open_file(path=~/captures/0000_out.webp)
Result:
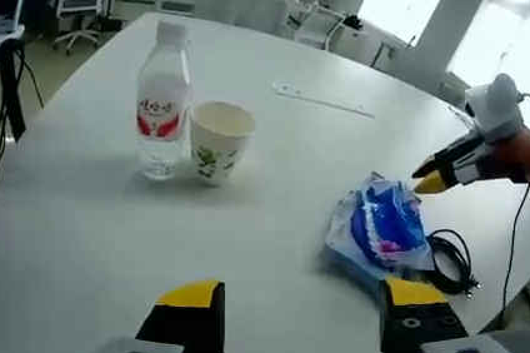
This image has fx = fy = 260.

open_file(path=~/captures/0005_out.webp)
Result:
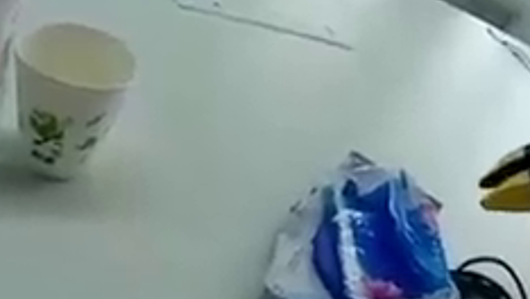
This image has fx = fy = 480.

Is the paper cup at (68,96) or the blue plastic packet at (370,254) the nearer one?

The paper cup

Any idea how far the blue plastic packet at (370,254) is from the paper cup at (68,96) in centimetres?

23.0 cm

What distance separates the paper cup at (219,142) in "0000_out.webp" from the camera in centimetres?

25.7 cm

